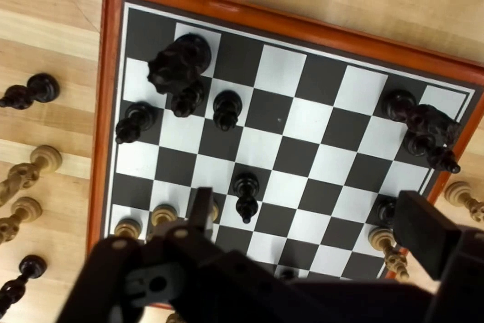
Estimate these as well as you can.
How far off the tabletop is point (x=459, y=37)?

Its height is 0.000 meters.

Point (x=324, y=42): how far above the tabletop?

Its height is 0.018 meters.

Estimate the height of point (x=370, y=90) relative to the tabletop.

Its height is 0.020 meters.

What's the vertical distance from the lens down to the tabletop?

The camera is at 0.334 meters.

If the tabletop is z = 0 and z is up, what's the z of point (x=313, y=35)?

It's 0.017 meters up.

